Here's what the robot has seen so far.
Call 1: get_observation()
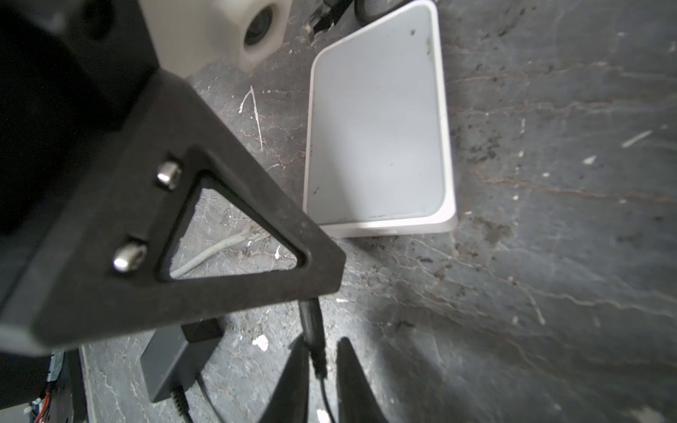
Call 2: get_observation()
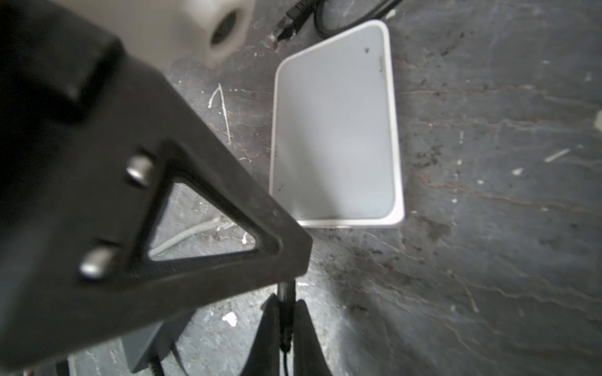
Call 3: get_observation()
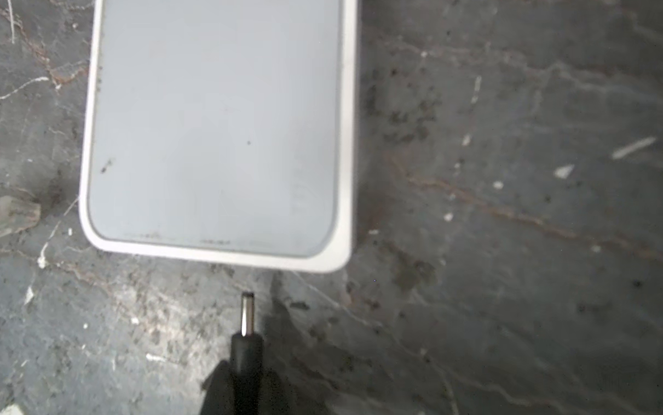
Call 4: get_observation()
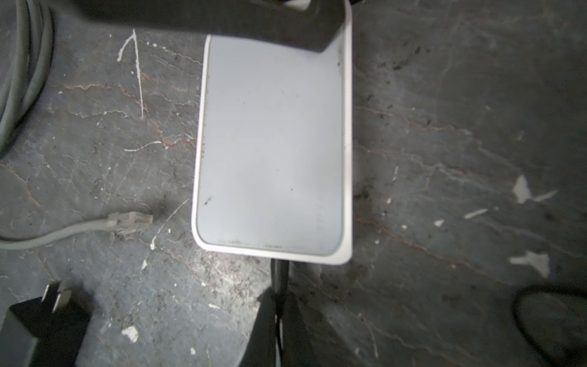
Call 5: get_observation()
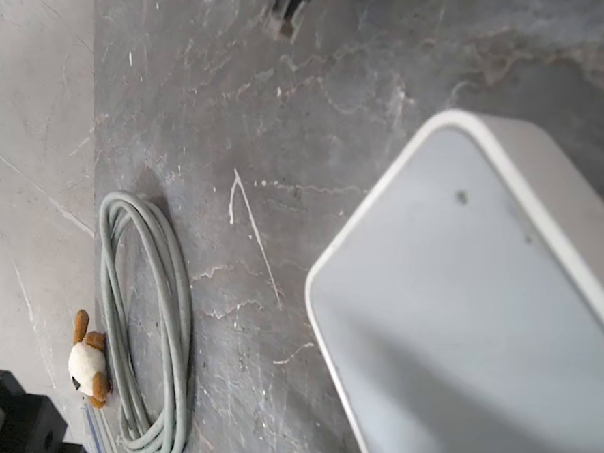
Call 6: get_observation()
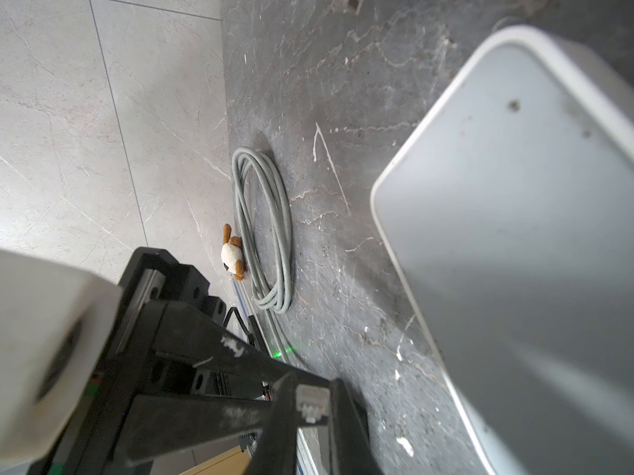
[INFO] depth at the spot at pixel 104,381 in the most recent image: 10.1 cm
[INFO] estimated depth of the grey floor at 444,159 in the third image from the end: 8.6 cm
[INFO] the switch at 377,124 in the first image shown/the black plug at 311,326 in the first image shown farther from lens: the switch
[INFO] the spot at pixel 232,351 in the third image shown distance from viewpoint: 8.9 cm
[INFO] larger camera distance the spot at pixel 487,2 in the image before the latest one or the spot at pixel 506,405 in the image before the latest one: the spot at pixel 487,2 in the image before the latest one
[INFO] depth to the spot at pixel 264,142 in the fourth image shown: 8.8 cm
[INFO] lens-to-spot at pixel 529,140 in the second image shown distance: 9.0 cm
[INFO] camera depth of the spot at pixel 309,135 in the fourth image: 8.2 cm
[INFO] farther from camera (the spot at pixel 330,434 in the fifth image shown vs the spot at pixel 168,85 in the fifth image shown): the spot at pixel 168,85 in the fifth image shown
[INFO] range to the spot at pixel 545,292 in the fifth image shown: 8.0 cm
